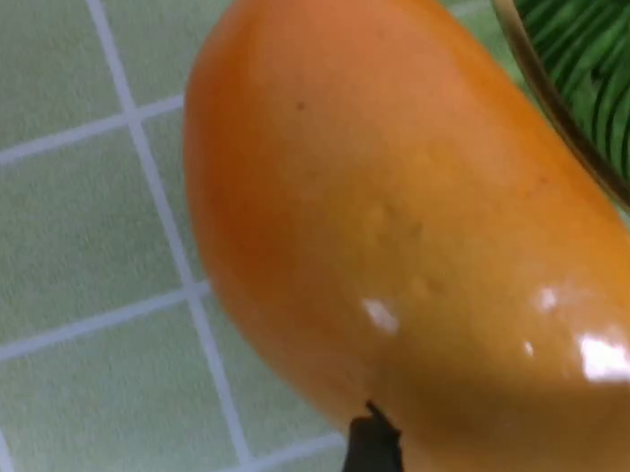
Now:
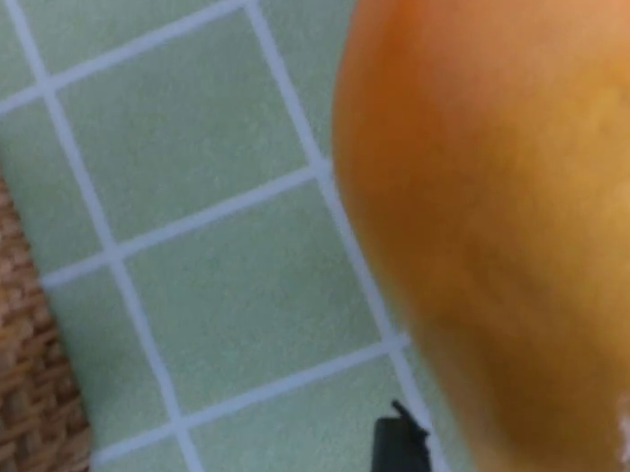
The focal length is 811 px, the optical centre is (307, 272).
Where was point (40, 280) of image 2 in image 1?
out of view
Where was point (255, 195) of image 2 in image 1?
[67, 137]
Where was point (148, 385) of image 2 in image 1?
out of view
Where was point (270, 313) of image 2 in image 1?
[74, 255]
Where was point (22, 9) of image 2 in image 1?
out of view
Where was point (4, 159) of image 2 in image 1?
out of view
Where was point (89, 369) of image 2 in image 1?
out of view
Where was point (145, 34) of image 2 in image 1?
out of view
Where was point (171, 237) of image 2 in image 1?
out of view
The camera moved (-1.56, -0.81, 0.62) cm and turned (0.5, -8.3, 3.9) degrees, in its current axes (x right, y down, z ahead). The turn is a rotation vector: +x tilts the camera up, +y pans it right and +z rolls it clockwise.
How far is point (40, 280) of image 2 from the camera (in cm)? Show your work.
Match in image 1: out of view, so can't triangulate
Depth by eye: about 17.1 cm
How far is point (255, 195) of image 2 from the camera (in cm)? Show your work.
Match in image 1: (67, 137)
Lens distortion: small
Without the rotation = (67, 137) rotated by (-0.5, 8.3, -3.9) degrees = (183, 161)
Parallax in x = 183 - 255 = -72 px
Pixels from centre = 183 - 307 = -124 px
Depth = (focal length * move right - pixels from centre * move ahead) / parallax = (811 * (-1.56) - (-124) * 0.62) / (-72) = (-1265.16 - (-76.88)) / (-72) = -1188.28 / (-72) = 16.5 cm
